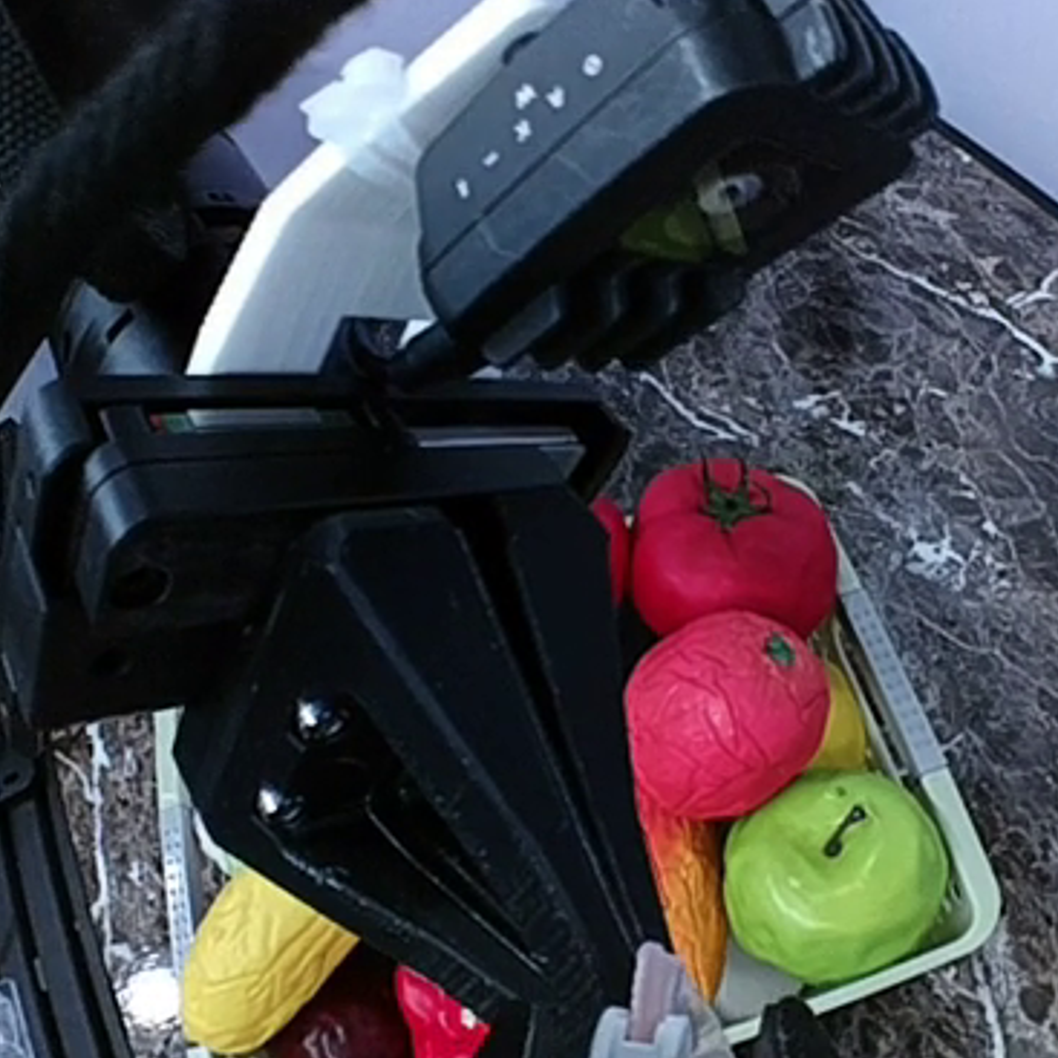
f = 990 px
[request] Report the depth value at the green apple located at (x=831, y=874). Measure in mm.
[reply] 302 mm
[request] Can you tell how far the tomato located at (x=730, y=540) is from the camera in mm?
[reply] 347 mm
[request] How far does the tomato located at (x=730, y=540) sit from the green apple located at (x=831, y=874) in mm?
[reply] 120 mm
